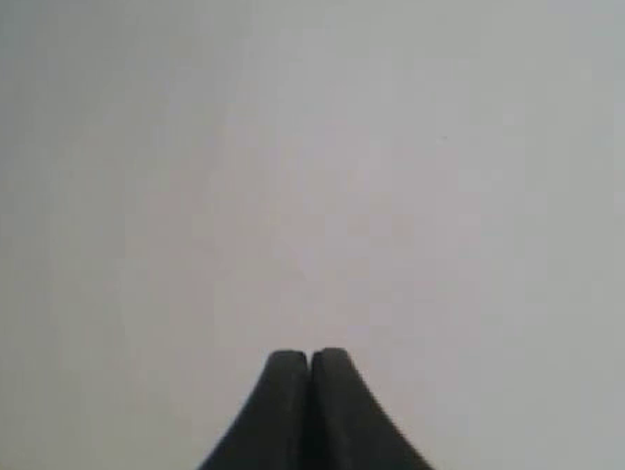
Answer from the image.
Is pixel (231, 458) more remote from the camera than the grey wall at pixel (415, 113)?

Nope.

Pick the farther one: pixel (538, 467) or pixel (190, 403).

Pixel (190, 403).

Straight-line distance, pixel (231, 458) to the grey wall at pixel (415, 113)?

59.9 centimeters.

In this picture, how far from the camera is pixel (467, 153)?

64.7 centimeters.

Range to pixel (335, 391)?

10.0 centimeters.

